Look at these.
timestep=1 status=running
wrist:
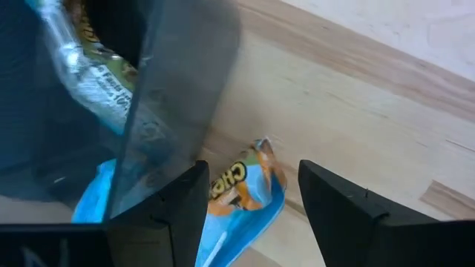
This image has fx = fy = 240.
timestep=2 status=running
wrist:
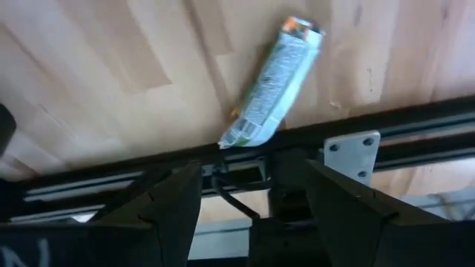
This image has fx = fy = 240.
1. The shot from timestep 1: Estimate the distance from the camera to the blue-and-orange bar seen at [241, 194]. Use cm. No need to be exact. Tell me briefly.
11 cm.
